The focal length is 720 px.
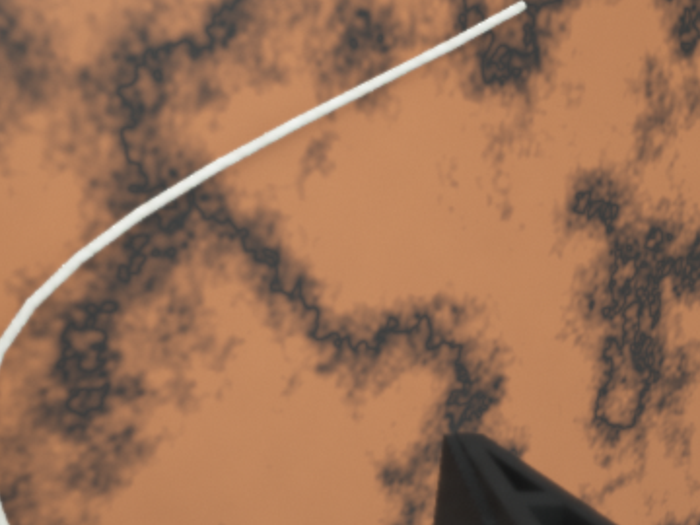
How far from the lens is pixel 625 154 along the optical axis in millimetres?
309

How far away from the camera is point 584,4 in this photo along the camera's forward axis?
0.931ft

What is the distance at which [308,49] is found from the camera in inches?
9.06

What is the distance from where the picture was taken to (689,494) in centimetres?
37.5

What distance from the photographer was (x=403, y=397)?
275 millimetres

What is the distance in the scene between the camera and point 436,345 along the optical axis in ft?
0.912

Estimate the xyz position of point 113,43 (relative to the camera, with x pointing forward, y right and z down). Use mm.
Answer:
(199, -67, -62)

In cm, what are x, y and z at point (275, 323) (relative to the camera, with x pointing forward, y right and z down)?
(24.1, -2.6, 2.1)

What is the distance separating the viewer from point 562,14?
279 millimetres

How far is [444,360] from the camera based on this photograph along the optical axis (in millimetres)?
281

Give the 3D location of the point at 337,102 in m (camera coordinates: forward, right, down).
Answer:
(0.235, -0.005, -0.051)

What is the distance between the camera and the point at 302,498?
0.259 meters
